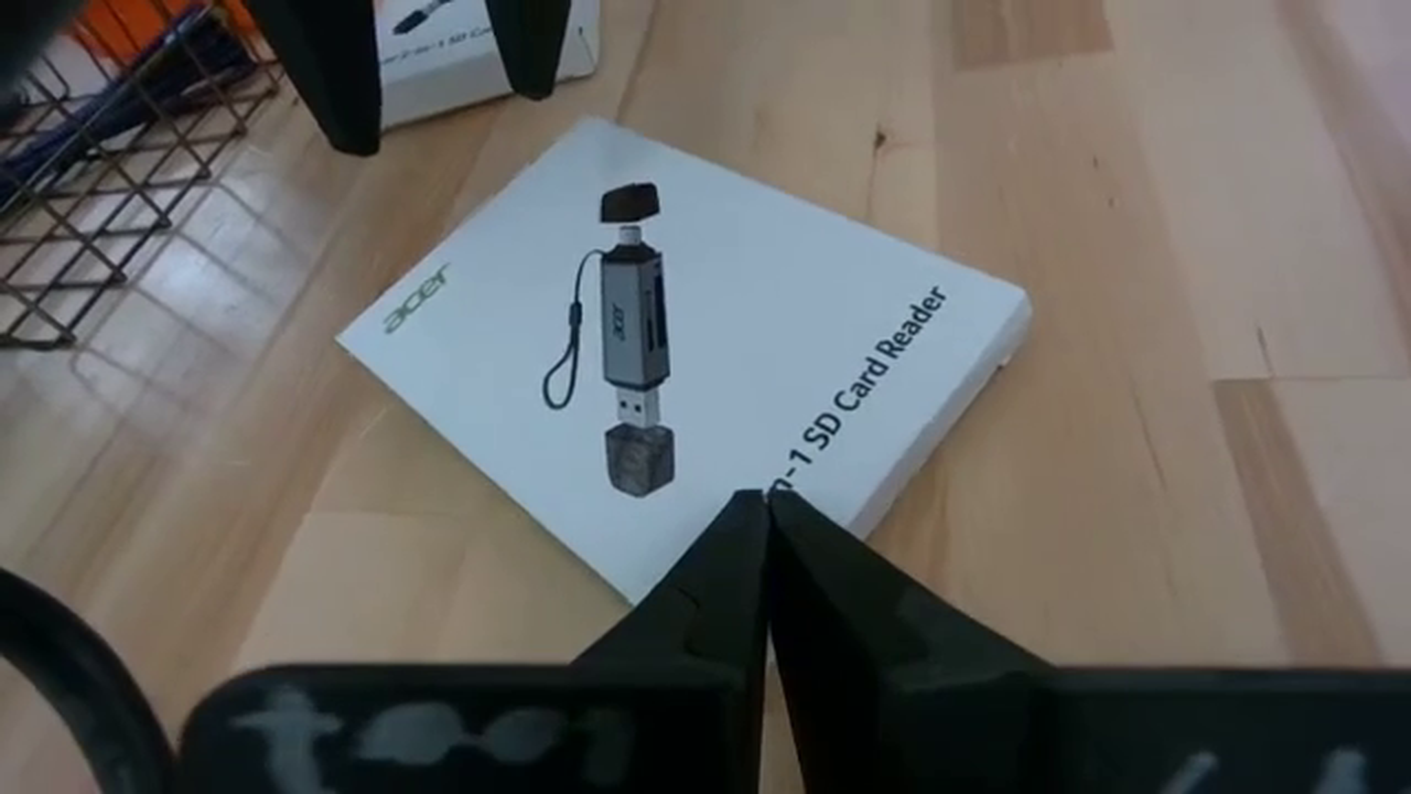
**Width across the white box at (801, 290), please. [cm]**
8.1

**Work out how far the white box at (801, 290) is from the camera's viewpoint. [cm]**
13.3

